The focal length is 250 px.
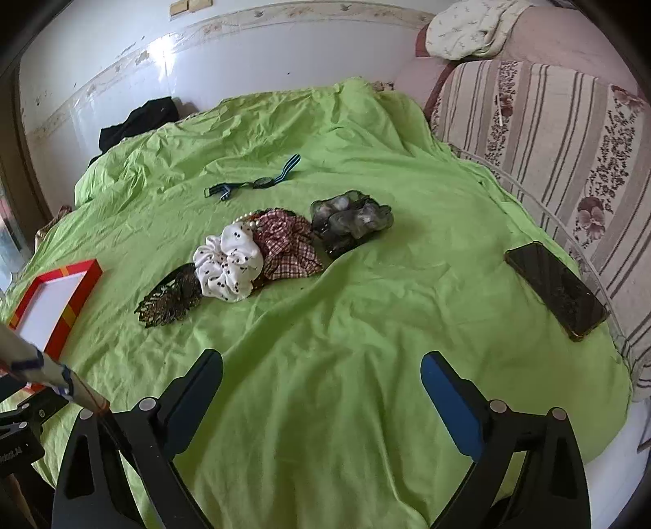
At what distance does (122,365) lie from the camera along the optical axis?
0.19 metres

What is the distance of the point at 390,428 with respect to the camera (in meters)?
0.15

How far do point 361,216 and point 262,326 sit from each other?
0.491 feet

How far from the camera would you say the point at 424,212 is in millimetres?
343

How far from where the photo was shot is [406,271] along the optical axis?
0.26m

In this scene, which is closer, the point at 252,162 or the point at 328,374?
the point at 328,374

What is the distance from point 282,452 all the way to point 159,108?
98.5 cm

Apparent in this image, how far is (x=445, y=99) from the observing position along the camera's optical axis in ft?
1.47

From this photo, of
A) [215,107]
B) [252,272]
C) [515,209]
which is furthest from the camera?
[215,107]

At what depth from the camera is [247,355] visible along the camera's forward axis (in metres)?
0.20

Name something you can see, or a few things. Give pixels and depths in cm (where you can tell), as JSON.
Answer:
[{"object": "blue striped strap", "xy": [254, 181], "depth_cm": 49.7}, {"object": "plaid scrunchie", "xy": [287, 244], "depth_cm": 25.9}, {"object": "striped floral sofa", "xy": [562, 134]}, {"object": "dark phone", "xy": [558, 289]}, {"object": "white dotted scrunchie", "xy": [228, 267], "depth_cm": 23.8}, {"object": "grey sheer scrunchie", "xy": [350, 222], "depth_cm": 25.3}]

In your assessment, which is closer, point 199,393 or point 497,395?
point 199,393

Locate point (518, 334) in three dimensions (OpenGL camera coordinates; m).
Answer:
(0.187, -0.051, -0.178)

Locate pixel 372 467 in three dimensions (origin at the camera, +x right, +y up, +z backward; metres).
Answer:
(0.034, -0.125, -0.130)

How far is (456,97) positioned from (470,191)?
287 millimetres

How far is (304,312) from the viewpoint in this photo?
0.779ft

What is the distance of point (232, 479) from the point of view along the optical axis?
0.408ft

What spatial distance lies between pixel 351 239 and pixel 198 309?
0.19 metres
